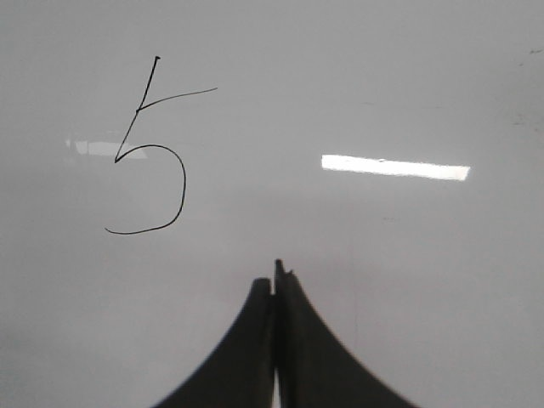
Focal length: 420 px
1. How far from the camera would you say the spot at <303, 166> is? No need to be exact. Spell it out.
three hundred eighty-three millimetres
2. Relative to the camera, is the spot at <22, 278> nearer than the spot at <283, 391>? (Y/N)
N
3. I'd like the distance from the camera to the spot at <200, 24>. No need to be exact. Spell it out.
four hundred two millimetres
